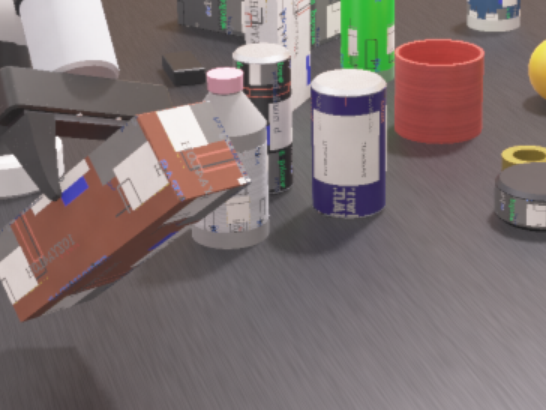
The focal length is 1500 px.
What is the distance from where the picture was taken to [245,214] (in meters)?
1.267

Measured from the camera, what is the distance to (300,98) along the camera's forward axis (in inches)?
63.50

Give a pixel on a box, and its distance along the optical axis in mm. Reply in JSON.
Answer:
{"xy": [117, 209], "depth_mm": 988}

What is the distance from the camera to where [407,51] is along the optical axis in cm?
153.7

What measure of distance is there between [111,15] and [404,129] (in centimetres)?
59.4

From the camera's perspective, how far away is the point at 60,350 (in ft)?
3.664

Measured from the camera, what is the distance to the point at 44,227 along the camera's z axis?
1.040 meters

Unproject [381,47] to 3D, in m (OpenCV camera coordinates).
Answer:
(0.121, -0.176, 1.660)

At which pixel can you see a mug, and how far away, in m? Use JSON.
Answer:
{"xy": [438, 90], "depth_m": 1.476}

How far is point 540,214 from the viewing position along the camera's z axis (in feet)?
4.208

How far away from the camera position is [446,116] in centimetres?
148.6

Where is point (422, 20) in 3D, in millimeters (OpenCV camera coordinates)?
(192, -237, 1913)

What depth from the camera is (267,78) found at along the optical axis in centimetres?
133.3
